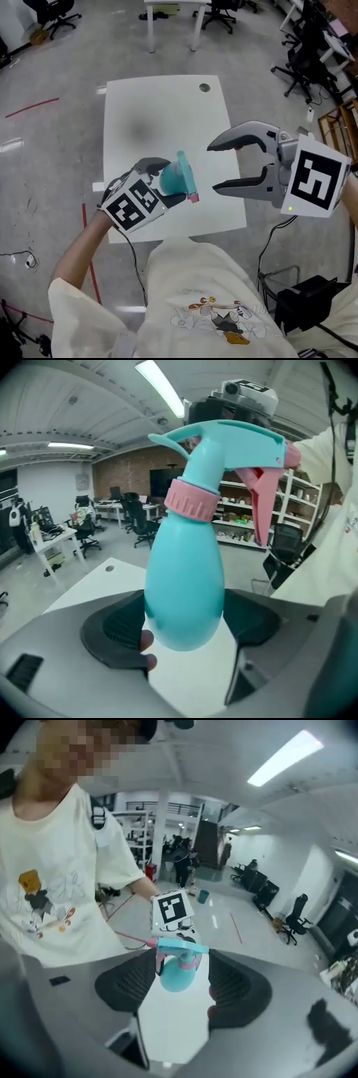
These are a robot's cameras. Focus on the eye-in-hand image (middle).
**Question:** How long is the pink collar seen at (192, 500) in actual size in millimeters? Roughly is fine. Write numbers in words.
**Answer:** Thirty-one millimetres

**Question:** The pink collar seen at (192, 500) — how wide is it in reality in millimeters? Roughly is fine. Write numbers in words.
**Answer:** Eighteen millimetres

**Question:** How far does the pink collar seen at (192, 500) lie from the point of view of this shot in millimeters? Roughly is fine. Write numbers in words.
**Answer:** Fifty-six millimetres

